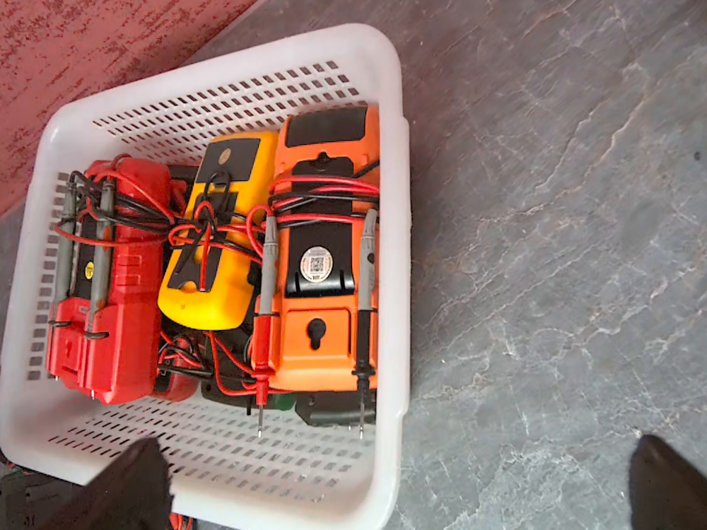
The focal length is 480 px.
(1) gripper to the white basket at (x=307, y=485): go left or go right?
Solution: Left.
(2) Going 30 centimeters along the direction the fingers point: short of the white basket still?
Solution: No.
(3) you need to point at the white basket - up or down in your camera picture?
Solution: Down.
